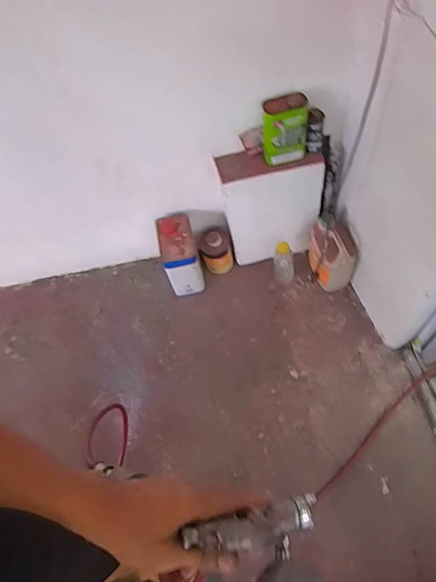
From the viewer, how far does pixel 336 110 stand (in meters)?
1.106

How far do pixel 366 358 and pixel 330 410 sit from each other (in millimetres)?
208

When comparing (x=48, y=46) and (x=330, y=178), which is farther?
(x=330, y=178)

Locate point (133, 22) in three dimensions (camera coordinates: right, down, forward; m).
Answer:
(-0.203, -0.662, 1.003)

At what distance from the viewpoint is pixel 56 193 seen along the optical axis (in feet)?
4.486

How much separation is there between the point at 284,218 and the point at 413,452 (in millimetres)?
803

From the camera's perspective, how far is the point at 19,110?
1.148 meters

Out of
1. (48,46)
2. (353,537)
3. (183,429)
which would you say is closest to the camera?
(48,46)

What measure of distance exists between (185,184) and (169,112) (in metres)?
0.241

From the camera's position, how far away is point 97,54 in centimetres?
106.4

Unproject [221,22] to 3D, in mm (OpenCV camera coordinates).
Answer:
(11, -682, 1004)

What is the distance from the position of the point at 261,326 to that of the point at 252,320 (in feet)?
0.120

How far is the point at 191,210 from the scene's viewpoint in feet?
4.595

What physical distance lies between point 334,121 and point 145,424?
106.8 cm

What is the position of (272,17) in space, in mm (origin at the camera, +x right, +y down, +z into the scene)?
(136, -676, 959)

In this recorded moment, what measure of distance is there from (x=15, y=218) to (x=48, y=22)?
64.2 centimetres

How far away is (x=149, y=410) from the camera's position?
1352mm

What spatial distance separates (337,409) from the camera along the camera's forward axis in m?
1.259

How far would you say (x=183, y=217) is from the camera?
133.4 cm

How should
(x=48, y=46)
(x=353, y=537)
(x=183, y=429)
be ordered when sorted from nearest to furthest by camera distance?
(x=48, y=46)
(x=353, y=537)
(x=183, y=429)

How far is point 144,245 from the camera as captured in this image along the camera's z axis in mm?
1530

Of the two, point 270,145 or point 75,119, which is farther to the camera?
point 75,119
